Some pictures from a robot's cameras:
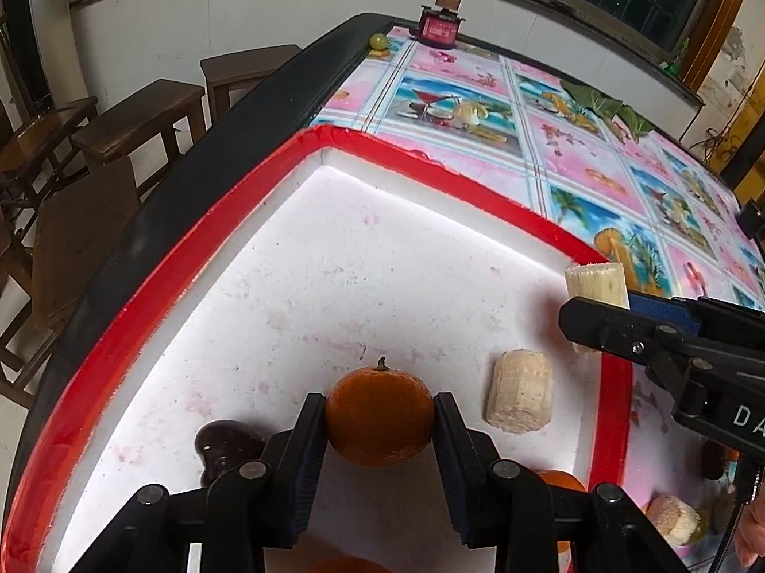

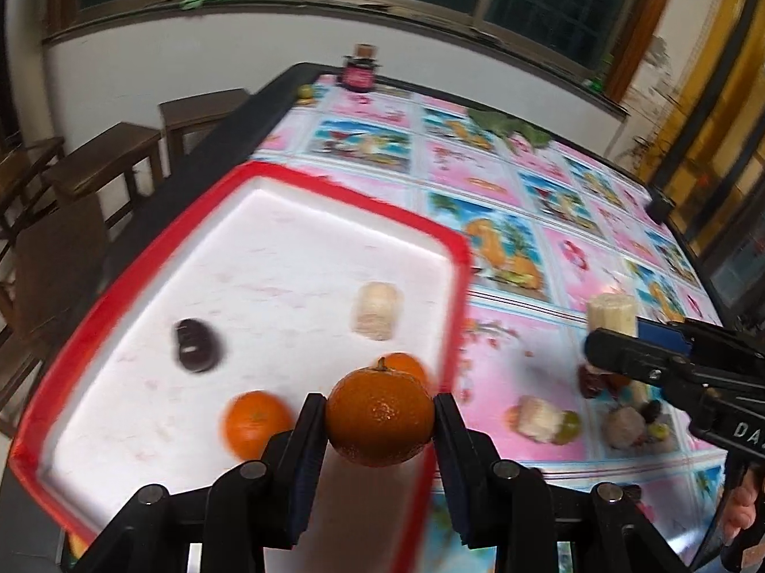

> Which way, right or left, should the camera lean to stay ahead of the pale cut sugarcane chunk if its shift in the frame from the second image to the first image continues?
Right.
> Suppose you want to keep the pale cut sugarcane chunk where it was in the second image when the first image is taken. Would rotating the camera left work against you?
Yes.
